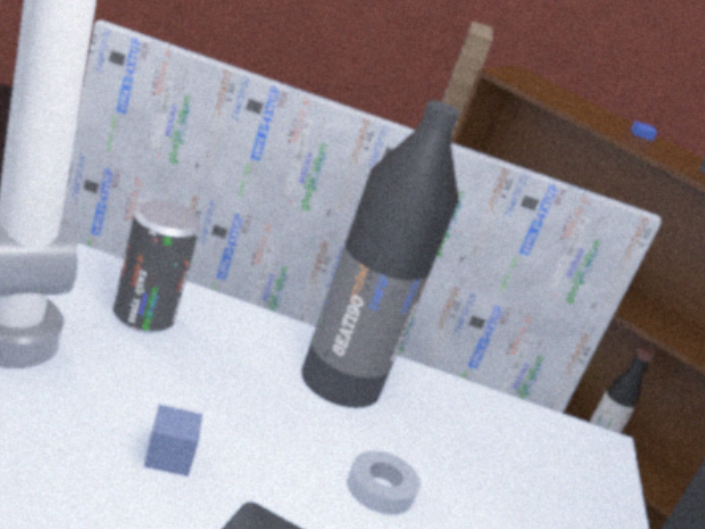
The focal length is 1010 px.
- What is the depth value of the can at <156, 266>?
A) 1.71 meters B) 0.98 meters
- B
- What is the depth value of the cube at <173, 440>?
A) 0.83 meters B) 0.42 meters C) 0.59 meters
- A
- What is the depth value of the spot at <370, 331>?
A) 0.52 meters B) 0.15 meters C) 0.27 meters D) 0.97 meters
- D
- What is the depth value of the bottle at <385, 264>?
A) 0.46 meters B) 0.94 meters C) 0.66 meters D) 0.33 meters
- B
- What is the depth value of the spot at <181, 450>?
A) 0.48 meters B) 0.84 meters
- B
